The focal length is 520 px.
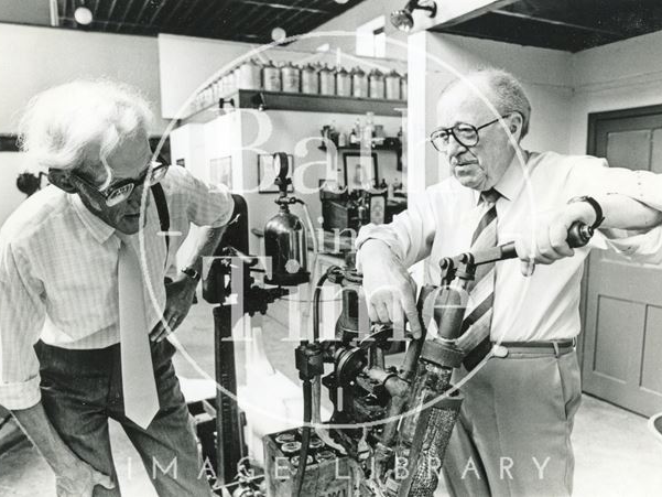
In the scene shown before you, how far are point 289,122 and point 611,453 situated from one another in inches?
160

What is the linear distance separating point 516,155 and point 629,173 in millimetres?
363

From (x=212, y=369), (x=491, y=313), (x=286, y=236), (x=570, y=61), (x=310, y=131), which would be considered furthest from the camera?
(x=310, y=131)

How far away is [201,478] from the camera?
1691mm

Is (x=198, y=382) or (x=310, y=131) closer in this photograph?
(x=198, y=382)

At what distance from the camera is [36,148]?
127 centimetres

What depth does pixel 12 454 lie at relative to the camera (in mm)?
3047

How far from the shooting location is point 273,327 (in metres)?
5.81

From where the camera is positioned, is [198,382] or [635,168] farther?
[198,382]

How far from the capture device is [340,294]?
1521mm

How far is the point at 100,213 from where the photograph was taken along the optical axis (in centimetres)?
134

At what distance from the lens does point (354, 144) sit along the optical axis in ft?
18.7

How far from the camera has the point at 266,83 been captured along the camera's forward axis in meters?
5.24

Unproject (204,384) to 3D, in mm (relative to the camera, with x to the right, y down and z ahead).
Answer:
(-856, 916, 3559)

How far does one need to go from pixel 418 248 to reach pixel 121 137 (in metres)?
0.91

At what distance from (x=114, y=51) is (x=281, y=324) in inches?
144

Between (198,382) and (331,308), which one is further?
(198,382)

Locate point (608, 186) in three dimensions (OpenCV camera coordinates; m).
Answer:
(0.66, -0.15, 1.24)

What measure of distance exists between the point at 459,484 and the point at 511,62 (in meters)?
1.74

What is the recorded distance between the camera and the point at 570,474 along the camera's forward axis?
1491 mm

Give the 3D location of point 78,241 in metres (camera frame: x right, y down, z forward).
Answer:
(-0.66, -0.02, 1.37)

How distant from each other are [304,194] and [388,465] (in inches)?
192

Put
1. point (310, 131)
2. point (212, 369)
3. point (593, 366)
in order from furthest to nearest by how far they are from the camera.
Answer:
1. point (310, 131)
2. point (212, 369)
3. point (593, 366)
